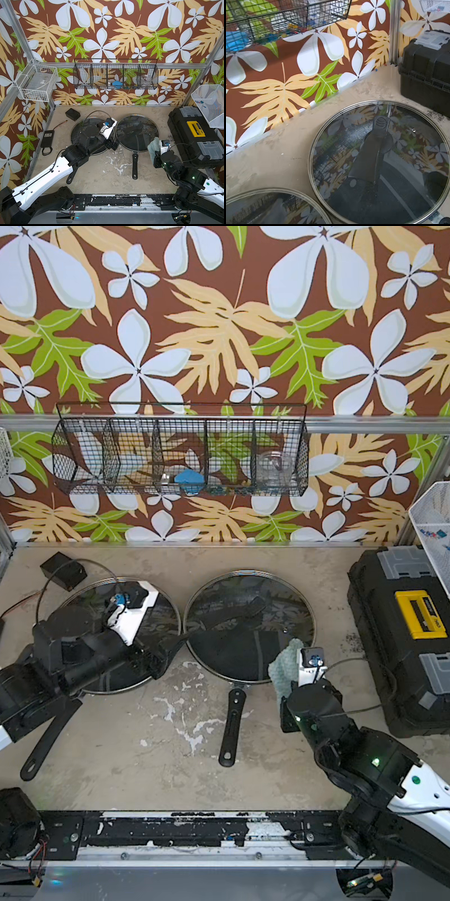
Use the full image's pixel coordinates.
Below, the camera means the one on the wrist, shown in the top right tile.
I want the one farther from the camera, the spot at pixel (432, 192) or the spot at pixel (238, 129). The spot at pixel (238, 129)
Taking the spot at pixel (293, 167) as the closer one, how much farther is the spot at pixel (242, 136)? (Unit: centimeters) 11.2 cm
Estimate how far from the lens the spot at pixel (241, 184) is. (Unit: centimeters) 48.7 cm
